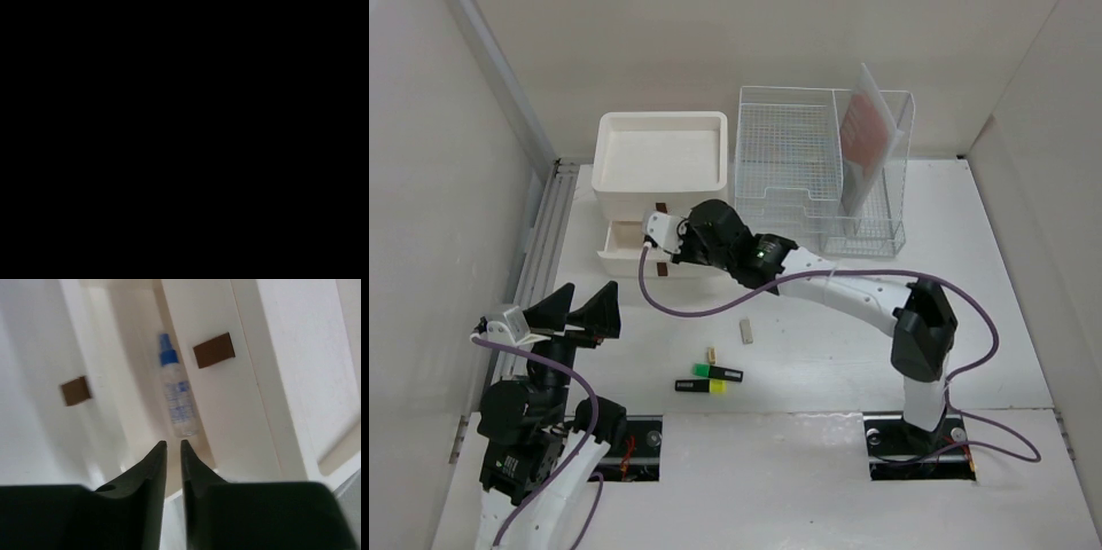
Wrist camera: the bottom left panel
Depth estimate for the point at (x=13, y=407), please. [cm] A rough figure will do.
It's roughly 27cm from the lens.

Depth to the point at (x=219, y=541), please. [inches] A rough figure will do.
About 1in.

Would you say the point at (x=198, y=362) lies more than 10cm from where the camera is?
Yes

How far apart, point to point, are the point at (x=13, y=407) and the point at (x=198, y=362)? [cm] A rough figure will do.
~23cm

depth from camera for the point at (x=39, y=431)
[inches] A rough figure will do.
11in or so.

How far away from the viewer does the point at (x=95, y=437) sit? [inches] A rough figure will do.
Depth: 8in.

